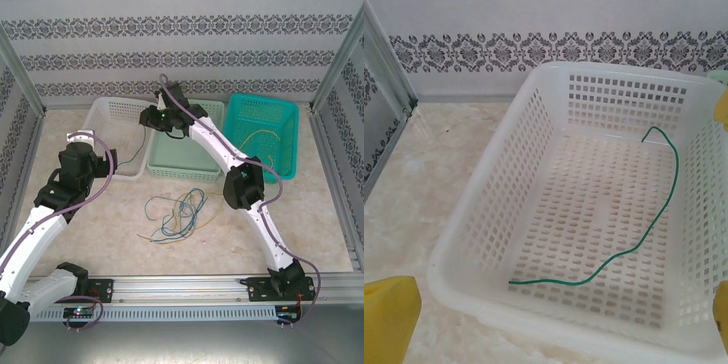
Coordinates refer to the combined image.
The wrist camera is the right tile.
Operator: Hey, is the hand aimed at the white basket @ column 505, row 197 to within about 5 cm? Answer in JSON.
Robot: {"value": false}
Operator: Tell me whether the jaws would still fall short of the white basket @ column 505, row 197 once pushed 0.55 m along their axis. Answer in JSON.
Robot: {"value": false}
